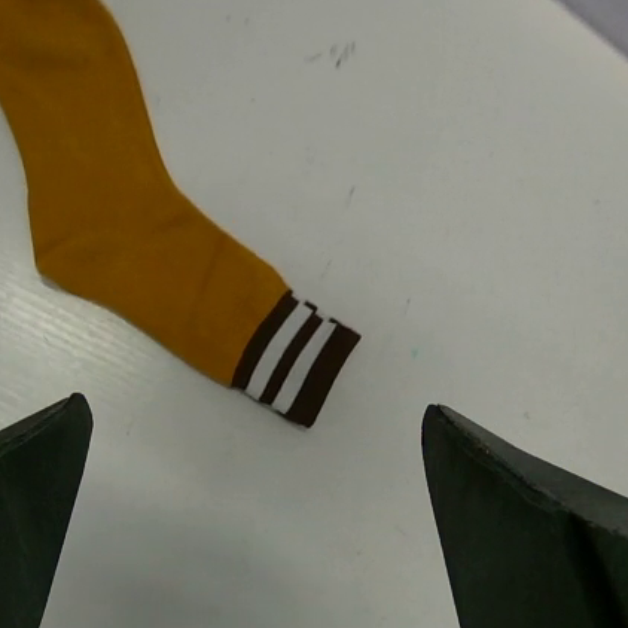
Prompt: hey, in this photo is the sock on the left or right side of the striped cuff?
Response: left

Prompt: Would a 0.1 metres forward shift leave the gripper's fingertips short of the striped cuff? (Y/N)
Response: Y

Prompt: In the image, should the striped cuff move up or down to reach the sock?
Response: up

